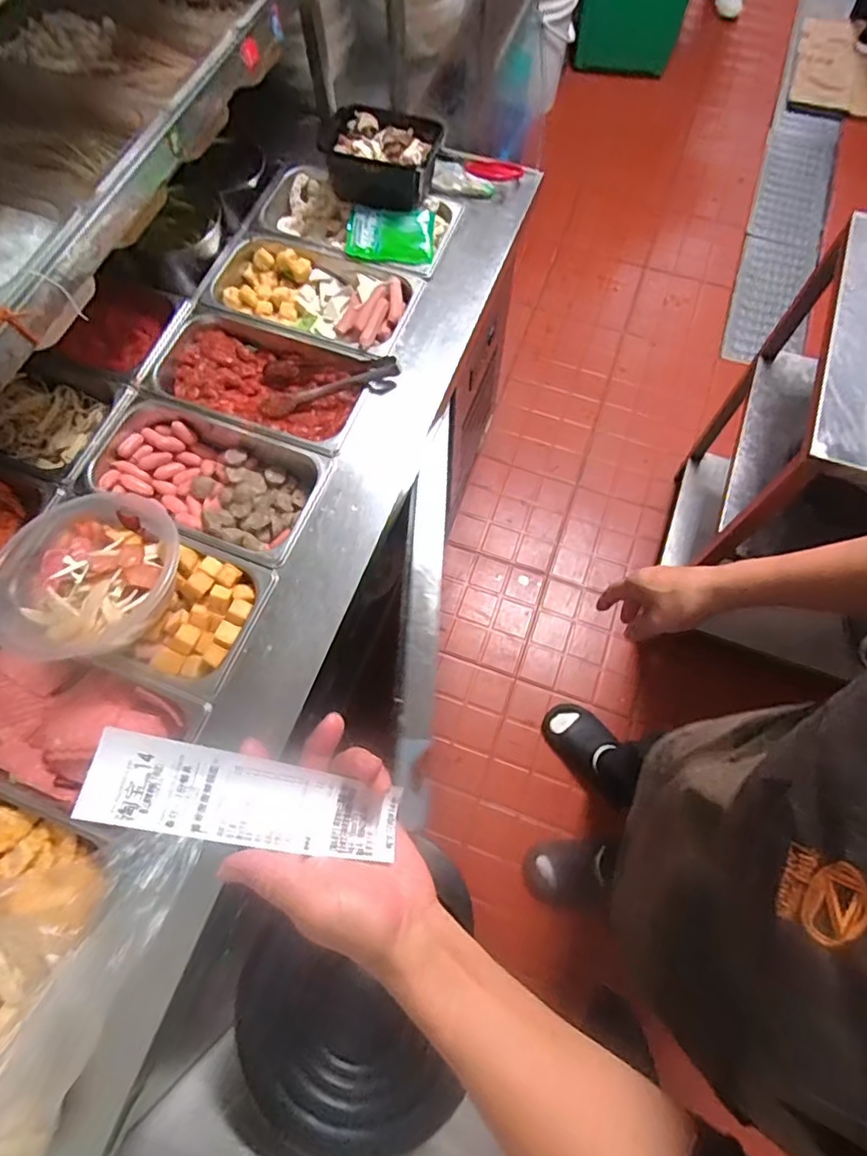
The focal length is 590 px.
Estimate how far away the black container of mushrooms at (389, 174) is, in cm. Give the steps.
Endpoints: (318, 146), (441, 145)
Actual size ≈ 19.8 cm
Apparent size = √((441 − 318)² + (146 − 145)²) = 123 px
Depth = focal length × actual size / apparent size = 590 × 19.8 / 123 = 95.0 cm
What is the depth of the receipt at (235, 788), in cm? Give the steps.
Endpoints: (86, 773), (395, 830)
Actual size ≈ 20.5 cm
Apparent size = √((395 − 86)² + (830 − 773)²) = 314 px
Depth = focal length × actual size / apparent size = 590 × 20.5 / 314 = 38.5 cm
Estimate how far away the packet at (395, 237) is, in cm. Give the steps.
Endpoints: (346, 235), (433, 237)
Actual size ≈ 14.0 cm
Apparent size = √((433 − 346)² + (237 − 235)²) = 87 px
Depth = focal length × actual size / apparent size = 590 × 14.0 / 87 = 94.9 cm
